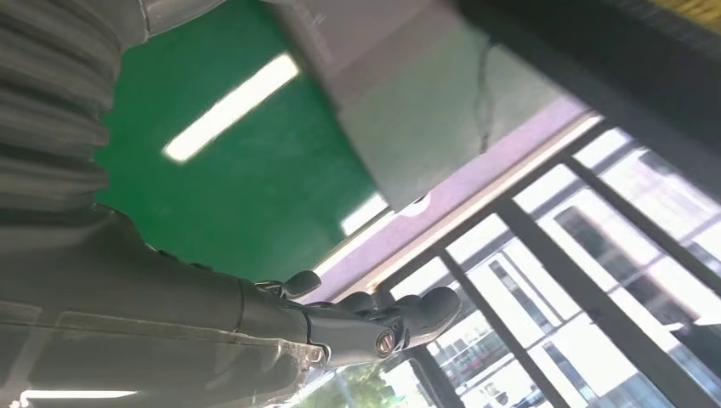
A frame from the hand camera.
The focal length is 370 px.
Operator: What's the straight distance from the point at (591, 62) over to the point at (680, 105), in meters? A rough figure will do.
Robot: 0.06 m.
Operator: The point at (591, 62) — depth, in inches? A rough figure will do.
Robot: 10 in.
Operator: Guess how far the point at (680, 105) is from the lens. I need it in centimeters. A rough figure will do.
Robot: 22 cm.
